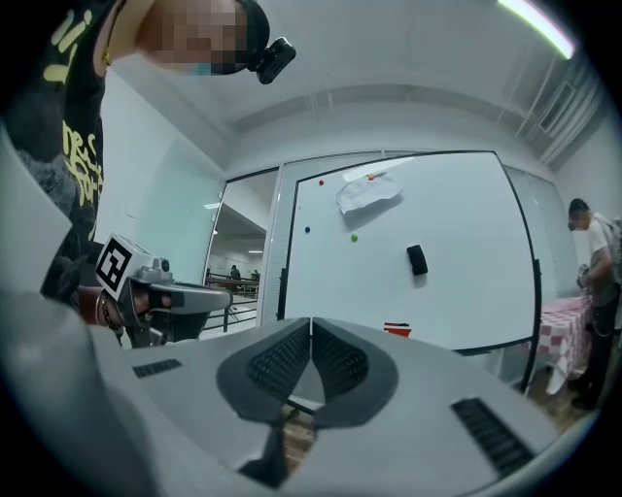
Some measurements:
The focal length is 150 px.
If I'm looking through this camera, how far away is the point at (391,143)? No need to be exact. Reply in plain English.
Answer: The z-distance from the camera to the point at (391,143) is 1.3 m.
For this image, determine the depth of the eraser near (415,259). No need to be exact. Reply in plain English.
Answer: The eraser near (415,259) is at a depth of 0.5 m.
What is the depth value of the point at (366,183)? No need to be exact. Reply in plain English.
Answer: Looking through the camera, the point at (366,183) is about 0.7 m away.
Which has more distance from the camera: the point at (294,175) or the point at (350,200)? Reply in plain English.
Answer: Comparing the point at (350,200) with the point at (294,175), the object at greater depth is the point at (294,175).
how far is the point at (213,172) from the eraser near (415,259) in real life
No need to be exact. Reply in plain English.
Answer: The actual distance between the eraser near (415,259) and the point at (213,172) is close to 2.4 m.
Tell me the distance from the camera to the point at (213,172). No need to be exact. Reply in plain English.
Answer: The estimated depth of the point at (213,172) from the camera is 1.7 m.
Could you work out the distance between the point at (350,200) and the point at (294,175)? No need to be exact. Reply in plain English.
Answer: The distance separating the point at (350,200) and the point at (294,175) is roughly 1.1 m.
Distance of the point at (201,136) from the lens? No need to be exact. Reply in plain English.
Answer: The depth of the point at (201,136) is 1.7 m.
